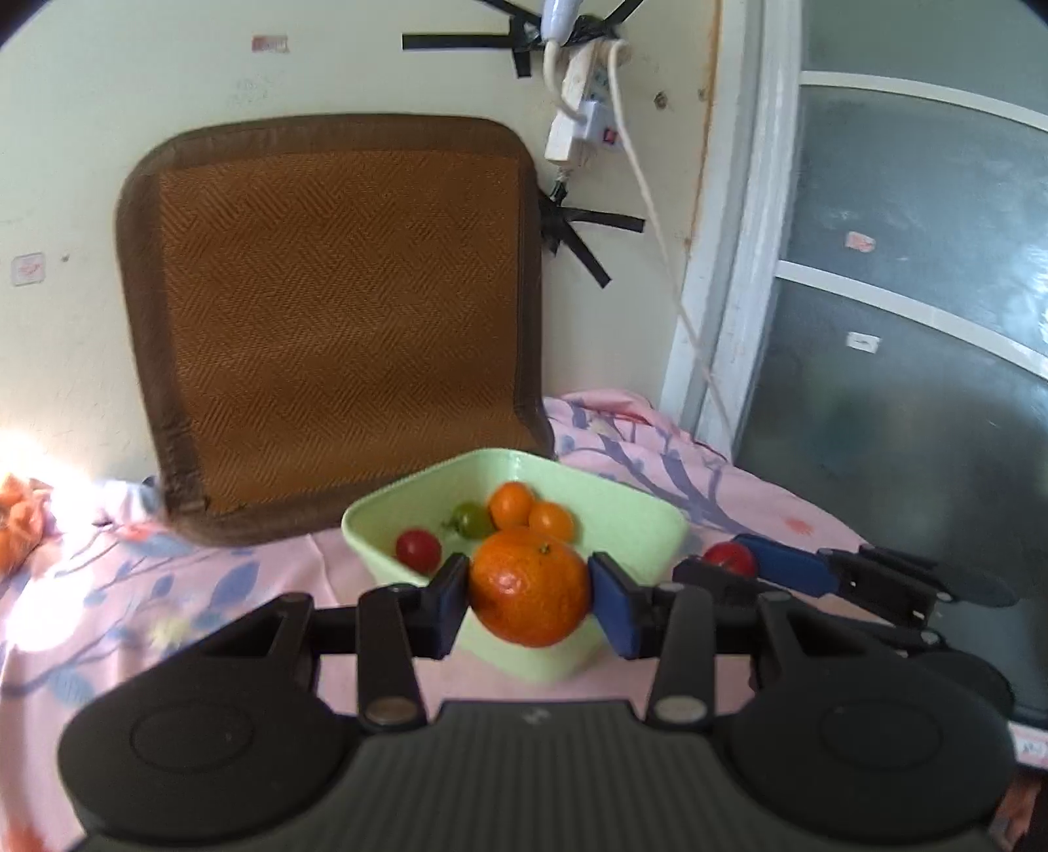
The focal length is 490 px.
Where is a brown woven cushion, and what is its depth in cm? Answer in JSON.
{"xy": [333, 291], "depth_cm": 36.3}
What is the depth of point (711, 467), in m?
0.538
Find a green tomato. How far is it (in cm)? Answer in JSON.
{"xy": [471, 519], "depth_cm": 33.8}
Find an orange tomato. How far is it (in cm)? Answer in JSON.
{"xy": [511, 504], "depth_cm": 35.1}
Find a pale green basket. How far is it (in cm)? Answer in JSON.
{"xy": [642, 531], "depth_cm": 33.0}
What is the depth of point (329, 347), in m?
0.376
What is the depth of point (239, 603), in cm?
24.8
